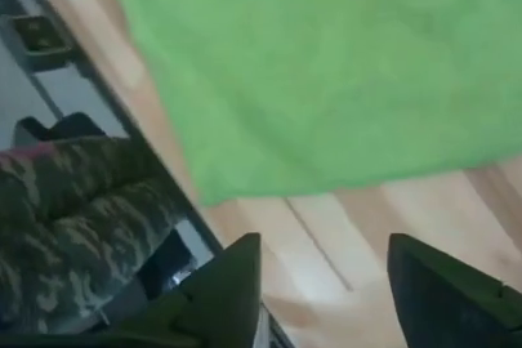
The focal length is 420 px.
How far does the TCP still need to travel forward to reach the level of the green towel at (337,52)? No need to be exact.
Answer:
19 centimetres.
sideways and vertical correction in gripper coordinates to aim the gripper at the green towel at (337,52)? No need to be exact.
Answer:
Move the gripper 2 centimetres right and 4 centimetres up.
